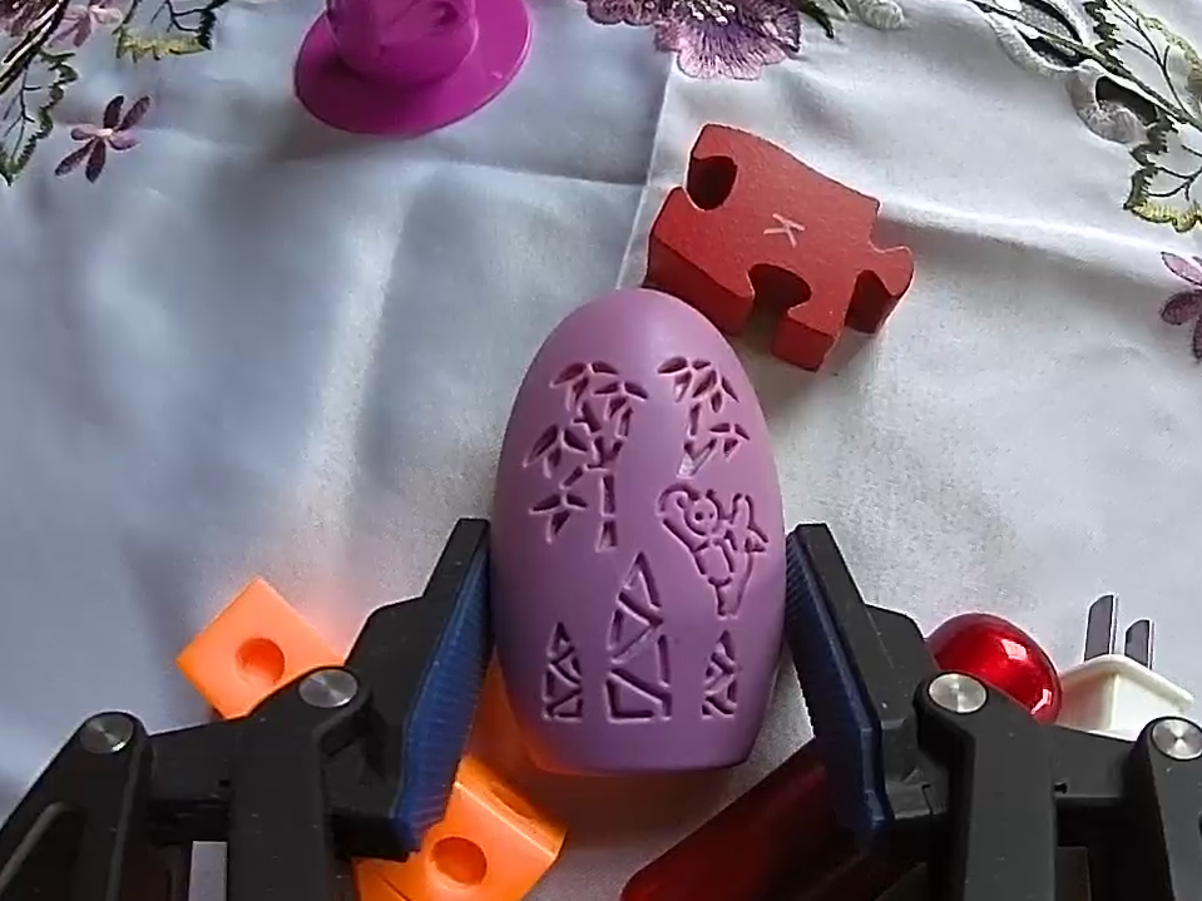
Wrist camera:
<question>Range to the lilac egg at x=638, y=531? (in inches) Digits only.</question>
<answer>3.8</answer>
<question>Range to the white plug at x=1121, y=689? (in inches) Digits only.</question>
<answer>3.6</answer>
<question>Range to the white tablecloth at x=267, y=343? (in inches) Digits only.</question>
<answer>5.3</answer>
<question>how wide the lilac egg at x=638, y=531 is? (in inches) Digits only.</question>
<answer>1.6</answer>
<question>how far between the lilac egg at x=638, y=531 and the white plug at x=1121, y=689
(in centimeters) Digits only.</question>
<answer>7.9</answer>
